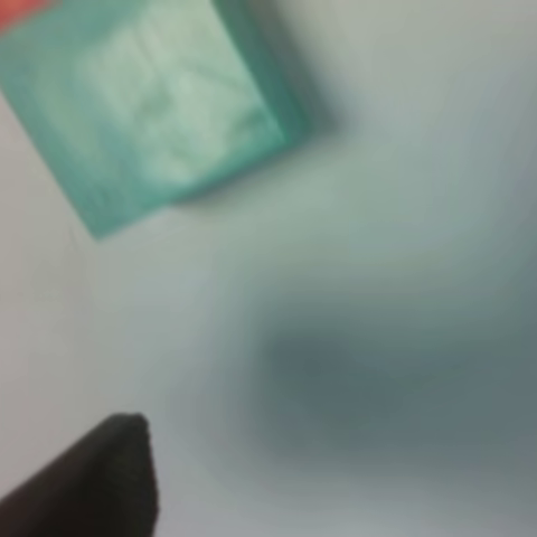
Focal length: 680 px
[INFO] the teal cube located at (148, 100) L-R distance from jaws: 4 cm to the left.
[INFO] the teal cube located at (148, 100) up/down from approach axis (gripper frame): 5 cm up.
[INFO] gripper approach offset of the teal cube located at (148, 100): 3 cm.
